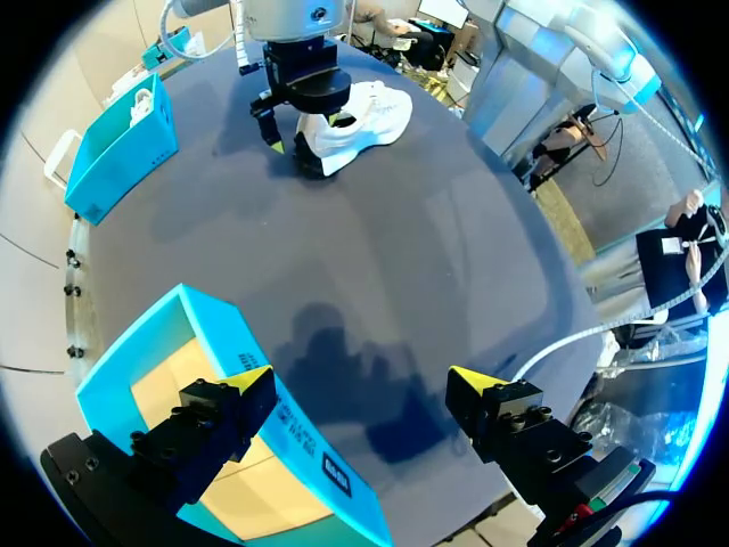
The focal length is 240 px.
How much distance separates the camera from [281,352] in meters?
0.31

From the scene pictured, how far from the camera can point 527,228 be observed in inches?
16.66

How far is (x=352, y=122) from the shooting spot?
0.34m

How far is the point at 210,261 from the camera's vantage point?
327 millimetres

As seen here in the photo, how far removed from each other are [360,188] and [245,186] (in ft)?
0.67

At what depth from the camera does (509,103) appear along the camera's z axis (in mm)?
526

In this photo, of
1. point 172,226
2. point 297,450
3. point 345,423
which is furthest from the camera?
point 172,226

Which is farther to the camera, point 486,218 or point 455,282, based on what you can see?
point 486,218

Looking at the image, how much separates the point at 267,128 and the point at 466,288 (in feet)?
1.27

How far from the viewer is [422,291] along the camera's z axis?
0.36 metres

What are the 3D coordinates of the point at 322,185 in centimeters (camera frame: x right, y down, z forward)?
(-6.7, -15.9, 38.3)

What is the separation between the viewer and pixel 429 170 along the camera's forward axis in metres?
0.42

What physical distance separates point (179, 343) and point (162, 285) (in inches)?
4.59

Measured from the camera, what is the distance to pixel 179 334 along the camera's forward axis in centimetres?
24.6

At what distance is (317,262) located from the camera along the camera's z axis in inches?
13.72

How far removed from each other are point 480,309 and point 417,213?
0.19 metres

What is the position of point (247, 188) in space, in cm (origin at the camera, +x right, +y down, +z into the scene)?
(-20.0, -15.8, 36.5)

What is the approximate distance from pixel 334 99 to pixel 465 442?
0.52 meters

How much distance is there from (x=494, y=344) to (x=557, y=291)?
223 mm

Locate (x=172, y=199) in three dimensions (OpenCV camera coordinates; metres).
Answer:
(-0.370, -0.154, 0.343)

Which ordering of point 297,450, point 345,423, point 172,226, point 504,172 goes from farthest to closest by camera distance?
point 504,172 → point 172,226 → point 345,423 → point 297,450

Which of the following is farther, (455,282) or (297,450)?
(455,282)

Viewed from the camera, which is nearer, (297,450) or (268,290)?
(297,450)
